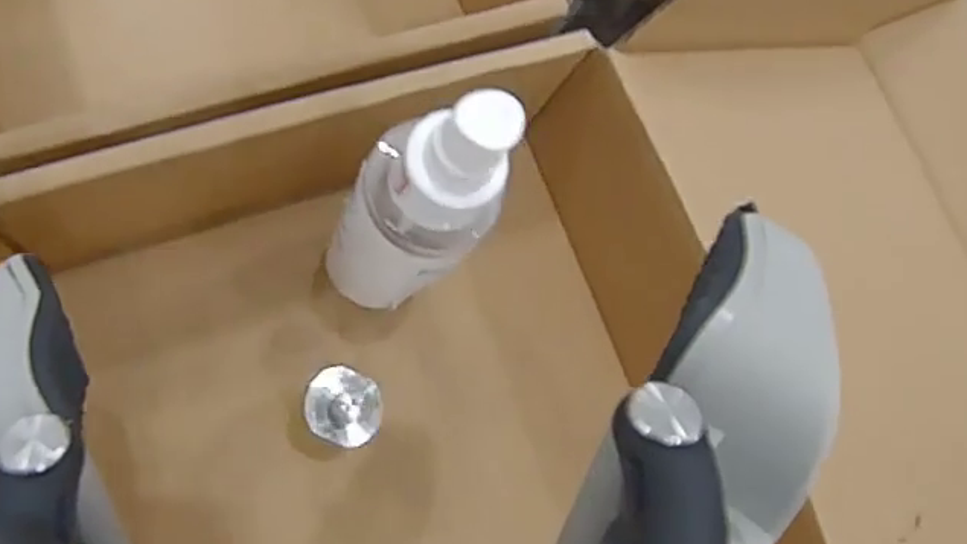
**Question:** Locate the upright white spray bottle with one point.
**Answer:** (x=414, y=204)

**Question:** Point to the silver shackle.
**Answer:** Not in the image.

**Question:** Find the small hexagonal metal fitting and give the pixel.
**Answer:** (x=343, y=406)

